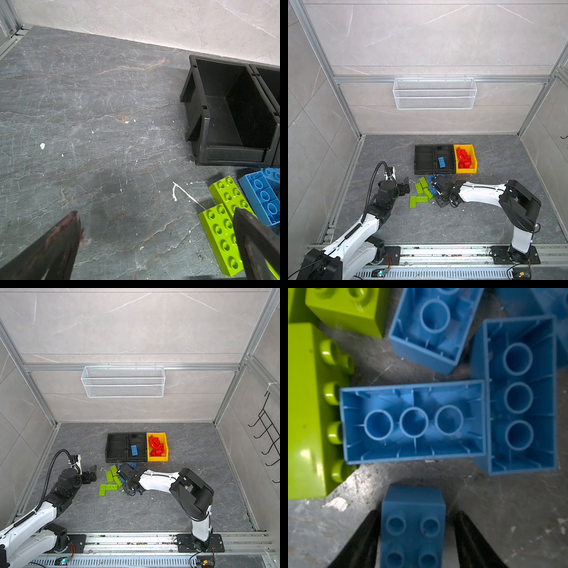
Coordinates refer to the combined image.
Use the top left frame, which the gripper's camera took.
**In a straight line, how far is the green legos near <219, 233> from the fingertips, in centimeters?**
13.5 cm

